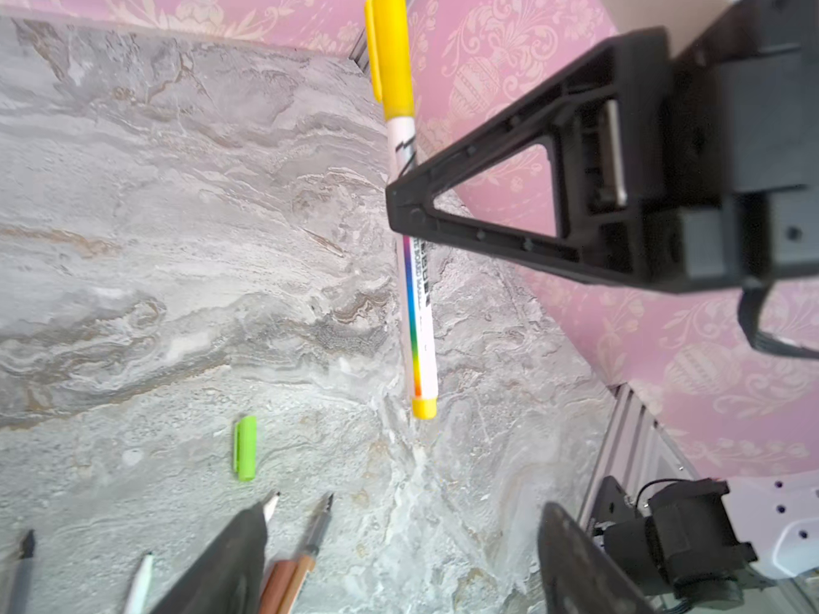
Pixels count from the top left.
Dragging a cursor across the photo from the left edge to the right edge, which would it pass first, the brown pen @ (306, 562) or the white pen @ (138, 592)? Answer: the white pen
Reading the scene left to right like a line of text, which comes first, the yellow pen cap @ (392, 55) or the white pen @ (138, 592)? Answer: the white pen
